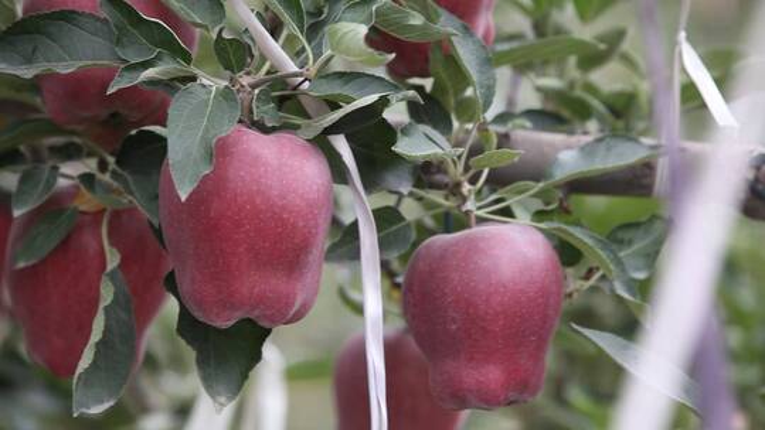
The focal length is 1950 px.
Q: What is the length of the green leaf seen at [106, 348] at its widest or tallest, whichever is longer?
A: 7.7 centimetres
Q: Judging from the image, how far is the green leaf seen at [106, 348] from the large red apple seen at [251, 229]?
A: 13.4 centimetres
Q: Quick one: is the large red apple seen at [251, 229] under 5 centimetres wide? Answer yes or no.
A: no
